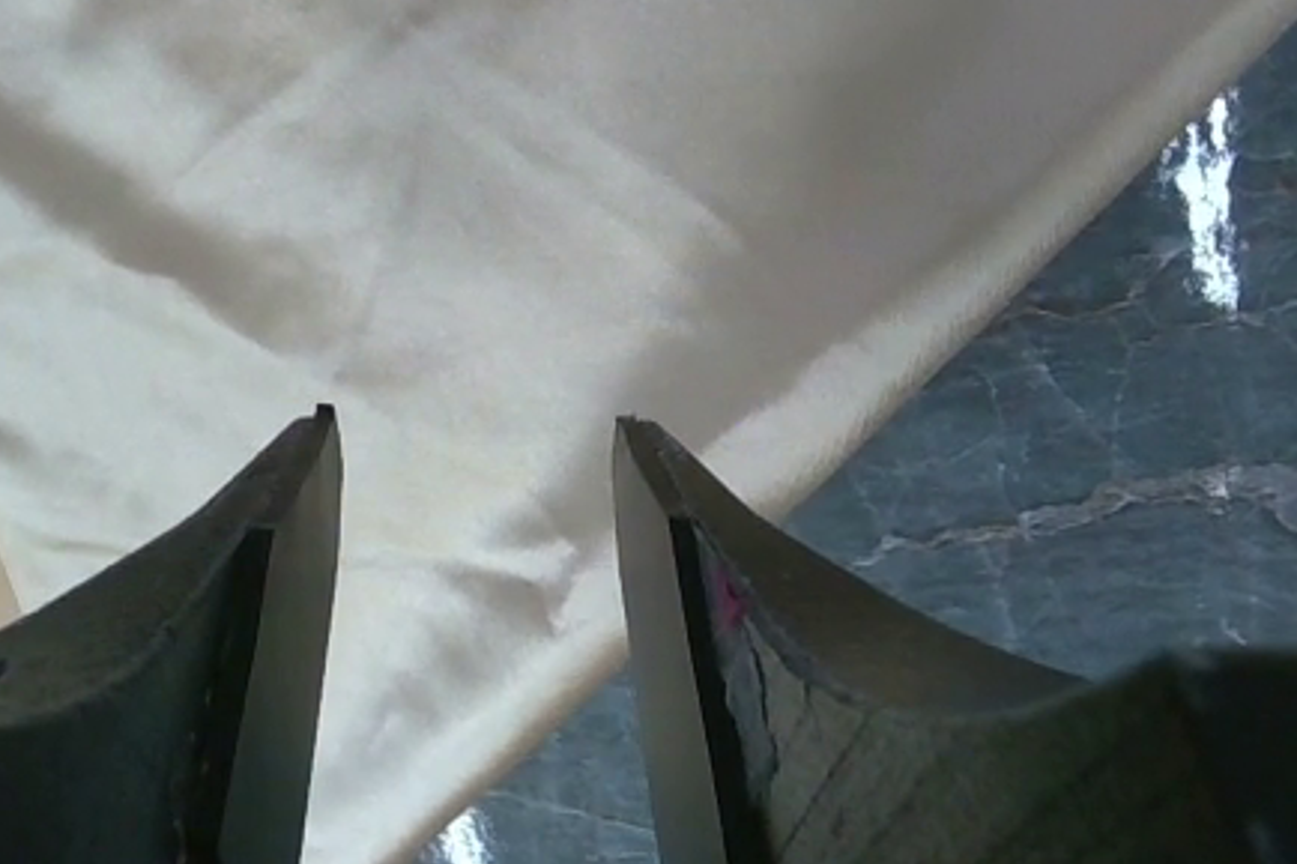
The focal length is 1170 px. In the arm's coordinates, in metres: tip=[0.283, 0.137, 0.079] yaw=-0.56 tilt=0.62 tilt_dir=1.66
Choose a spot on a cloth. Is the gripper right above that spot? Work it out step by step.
Cloth: at (491, 10)
Where the gripper would land: (624, 270)
Gap right in the image ≈ -0.024 m
Gap up in the image ≈ 0.044 m
Image right, in the arm's axes = (cos(yaw), sin(yaw)) = (cos(-0.56), sin(-0.56)) = (0.847, -0.531)
Image up, in the arm's axes = (-sin(yaw), cos(yaw)) = (0.531, 0.847)
Move = gap right * image right + gap up * image up = -0.024 * (0.847, -0.531) + 0.044 * (0.531, 0.847) = (0.003, 0.050) m
Goal = tip + move = (0.283, 0.137) + (0.003, 0.050) = (0.286, 0.187) m
Length of the move = sqrt(0.003^2 + 0.050^2) = 0.050 m
Lined up (within 0.02 m)? 0.050 >= 0.02, so no
